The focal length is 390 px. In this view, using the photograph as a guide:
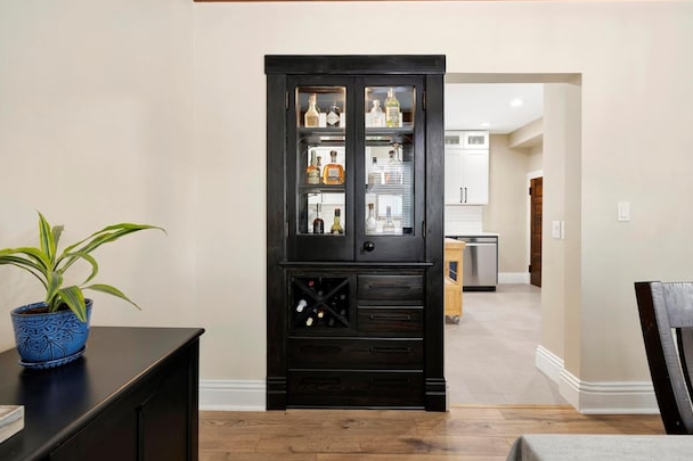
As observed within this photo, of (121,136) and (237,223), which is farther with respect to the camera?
(237,223)

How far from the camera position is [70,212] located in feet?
4.95

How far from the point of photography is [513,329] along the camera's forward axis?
166 inches

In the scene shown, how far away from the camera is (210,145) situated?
2.51m

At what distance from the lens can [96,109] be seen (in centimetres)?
162

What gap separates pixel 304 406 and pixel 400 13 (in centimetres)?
256

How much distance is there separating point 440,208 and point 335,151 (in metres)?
0.77

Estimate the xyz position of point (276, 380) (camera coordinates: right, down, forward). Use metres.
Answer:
(-0.44, 0.95, 2.46)

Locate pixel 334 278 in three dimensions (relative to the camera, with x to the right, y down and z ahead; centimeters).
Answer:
(-8, 31, 250)

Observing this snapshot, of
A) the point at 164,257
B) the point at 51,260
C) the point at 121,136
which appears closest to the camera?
the point at 51,260

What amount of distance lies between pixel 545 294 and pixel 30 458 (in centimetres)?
322

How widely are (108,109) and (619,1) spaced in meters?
2.97

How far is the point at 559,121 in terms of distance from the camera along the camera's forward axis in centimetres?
291

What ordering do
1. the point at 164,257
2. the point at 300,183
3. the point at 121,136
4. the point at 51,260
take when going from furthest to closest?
1. the point at 300,183
2. the point at 164,257
3. the point at 121,136
4. the point at 51,260

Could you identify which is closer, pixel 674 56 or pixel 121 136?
pixel 121 136

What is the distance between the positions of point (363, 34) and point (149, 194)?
5.28 feet

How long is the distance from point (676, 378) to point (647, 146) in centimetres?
211

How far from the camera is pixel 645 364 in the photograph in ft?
8.04

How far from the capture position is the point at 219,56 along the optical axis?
2.50 metres

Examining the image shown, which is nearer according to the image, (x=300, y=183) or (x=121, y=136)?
(x=121, y=136)

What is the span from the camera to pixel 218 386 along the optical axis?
250cm

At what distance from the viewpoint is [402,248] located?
8.14 ft

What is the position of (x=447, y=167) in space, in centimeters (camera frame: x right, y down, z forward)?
(183, -114, 707)
